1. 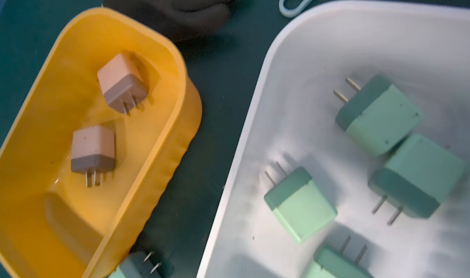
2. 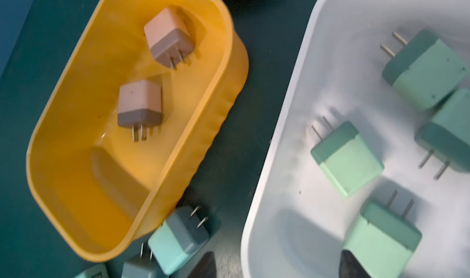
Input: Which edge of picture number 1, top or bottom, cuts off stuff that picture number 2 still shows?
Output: Bottom
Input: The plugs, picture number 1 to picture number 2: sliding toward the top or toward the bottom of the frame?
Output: Toward the top
